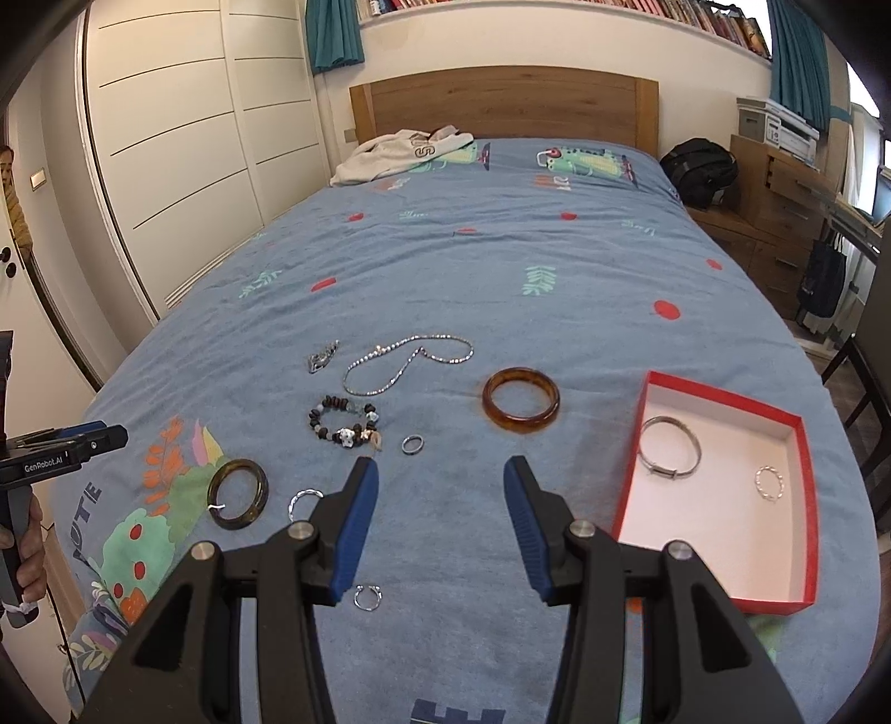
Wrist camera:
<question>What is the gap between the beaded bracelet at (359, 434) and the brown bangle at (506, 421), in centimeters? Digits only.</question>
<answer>10.0</answer>
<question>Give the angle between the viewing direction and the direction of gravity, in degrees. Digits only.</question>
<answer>48</answer>
